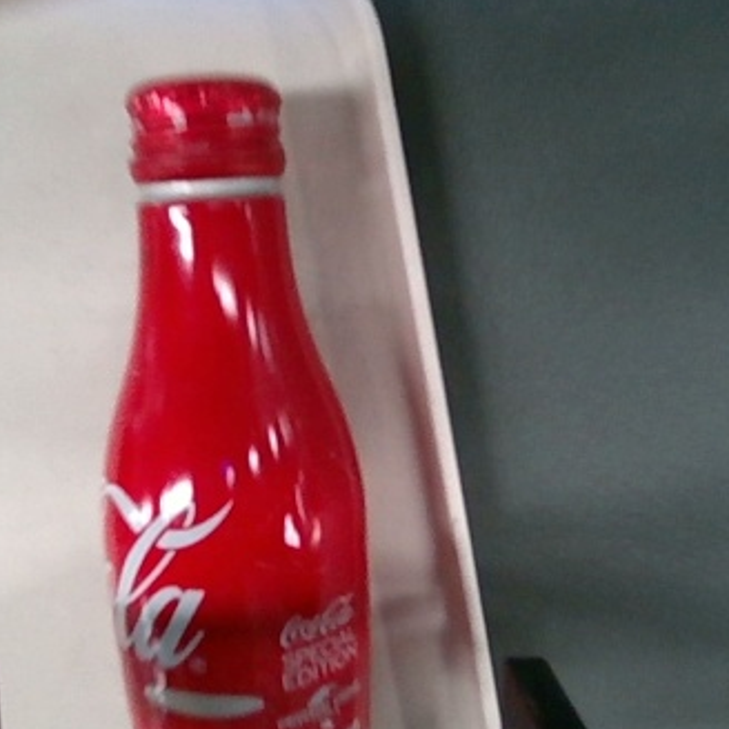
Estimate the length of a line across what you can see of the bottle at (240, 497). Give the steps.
Real size ≈ 5.1 cm
Edge pixels: (104, 506), (362, 490)
Apparent size = √((362 - 104)² + (506 - 490)²) = 258 px
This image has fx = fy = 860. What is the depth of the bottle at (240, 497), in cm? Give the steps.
Depth = focal length × real size / apparent size = 860 × 5.1 / 258 = 17.0 cm
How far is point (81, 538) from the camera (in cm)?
21.5
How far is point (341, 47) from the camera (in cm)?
18.4
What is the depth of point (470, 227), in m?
0.188
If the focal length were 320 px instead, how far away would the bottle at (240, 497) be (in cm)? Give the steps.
Depth = focal length × real size / apparent size = 320 × 5.1 / 258 = 6.3 cm
